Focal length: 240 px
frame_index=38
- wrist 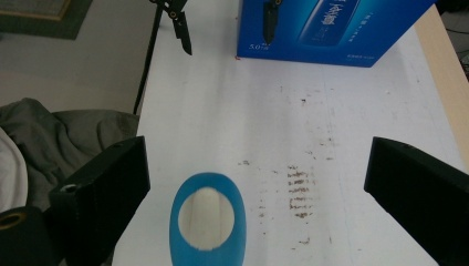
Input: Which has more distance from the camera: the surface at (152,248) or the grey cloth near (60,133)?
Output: grey cloth near (60,133)
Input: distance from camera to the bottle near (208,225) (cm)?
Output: 13.3
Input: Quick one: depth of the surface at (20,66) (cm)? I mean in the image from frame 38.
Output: 113.2
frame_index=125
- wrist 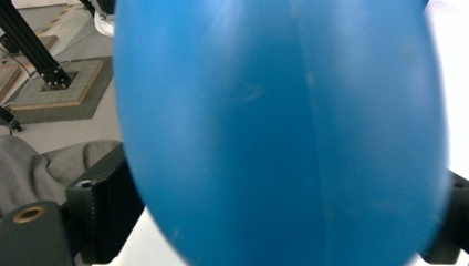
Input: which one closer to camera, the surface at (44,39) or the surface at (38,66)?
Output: surface at (38,66)
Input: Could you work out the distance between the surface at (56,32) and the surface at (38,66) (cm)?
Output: 87.5
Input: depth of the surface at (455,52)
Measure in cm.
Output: 27.8
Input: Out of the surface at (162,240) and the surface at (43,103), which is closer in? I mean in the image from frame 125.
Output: surface at (162,240)
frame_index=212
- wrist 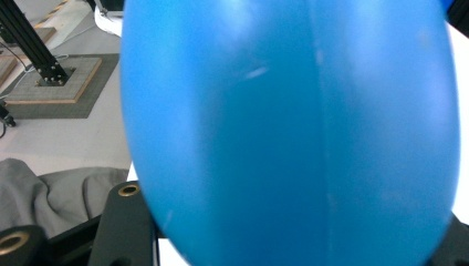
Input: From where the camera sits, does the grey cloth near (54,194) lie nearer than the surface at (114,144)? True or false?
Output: true
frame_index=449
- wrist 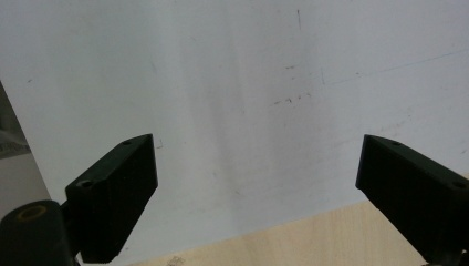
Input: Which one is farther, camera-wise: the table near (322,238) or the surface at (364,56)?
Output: table near (322,238)
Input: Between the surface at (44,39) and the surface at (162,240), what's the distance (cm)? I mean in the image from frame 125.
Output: 234.7
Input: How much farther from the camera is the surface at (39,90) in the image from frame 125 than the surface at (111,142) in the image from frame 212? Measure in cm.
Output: 26.5
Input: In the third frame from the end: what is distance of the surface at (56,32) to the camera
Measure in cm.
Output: 195.9
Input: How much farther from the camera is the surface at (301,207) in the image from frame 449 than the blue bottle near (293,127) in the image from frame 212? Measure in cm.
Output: 18.9
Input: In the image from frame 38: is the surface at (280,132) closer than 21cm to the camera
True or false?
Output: false
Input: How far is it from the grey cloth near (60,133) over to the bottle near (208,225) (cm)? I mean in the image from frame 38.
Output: 41.5
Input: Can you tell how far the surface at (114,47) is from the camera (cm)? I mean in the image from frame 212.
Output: 167.2
